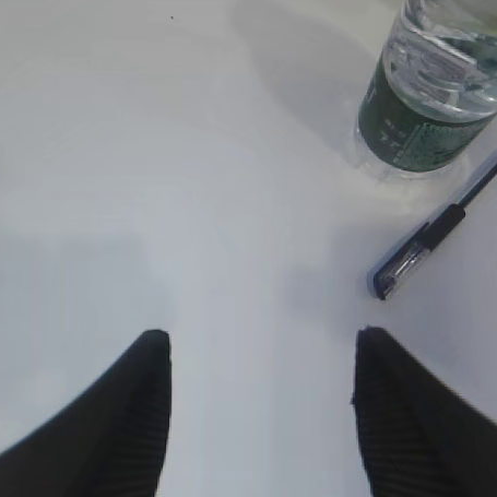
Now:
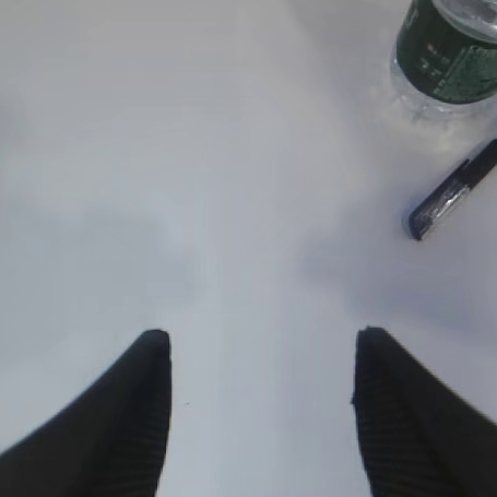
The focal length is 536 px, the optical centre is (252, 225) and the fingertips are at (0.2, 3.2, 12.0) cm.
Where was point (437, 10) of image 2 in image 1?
[393, 91]
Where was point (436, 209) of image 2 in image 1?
[398, 269]
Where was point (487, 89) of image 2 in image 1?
[442, 159]
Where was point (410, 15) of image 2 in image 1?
[369, 93]
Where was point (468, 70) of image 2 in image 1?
[423, 143]
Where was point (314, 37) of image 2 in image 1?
[282, 106]
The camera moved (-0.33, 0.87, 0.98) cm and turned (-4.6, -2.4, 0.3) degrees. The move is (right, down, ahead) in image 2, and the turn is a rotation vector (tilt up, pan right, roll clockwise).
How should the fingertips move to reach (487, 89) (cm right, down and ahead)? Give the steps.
In image 1: (442, 159)
Lens distortion: small
Corrected for the turn = (442, 159) rotated by (4.6, 2.4, -0.3) degrees = (470, 112)
Disparity in y = 112 - 89 = 23 px
Pixels from centre = 112 - 225 = -113 px
Depth = (focal length * move down - pixels from centre * move ahead) / disparity = (536 * 0.87 - (-113) * 0.98) / 23 = (466.32 - (-110.74)) / 23 = 577.06 / 23 = 25.1 cm
Right of the camera = (x - centre x) * depth / focal length = (487 - 252) * 25.1 / 536 = 11.0 cm
Down from the camera = (y - centre y) * depth / focal length = (89 - 225) * 25.1 / 536 = -6.4 cm
From the fingertips = (right, down, depth) - fingertips = (11.0, -6.4, 25.1) - (0.2, 3.2, 12.0) = (10.8, -9.6, 13.1) cm
Would the fingertips close on that exact spot? no
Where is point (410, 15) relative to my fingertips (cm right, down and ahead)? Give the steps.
In image 1: (369, 93)
Lens distortion: small, but the parallax is too slight for a reliable depth
Depth ≈ 25.2 cm
Right of the camera = (x - centre x) * depth / focal length = (410 - 252) * 25.2 / 536 = 7.4 cm
Down from the camera = (y - centre y) * depth / focal length = (15 - 225) * 25.2 / 536 = -9.9 cm
From the fingertips = (right, down, depth) - fingertips = (7.4, -9.9, 25.2) - (0.2, 3.2, 12.0) = (7.2, -13.1, 13.2) cm
Would the fingertips close on that exact spot? no
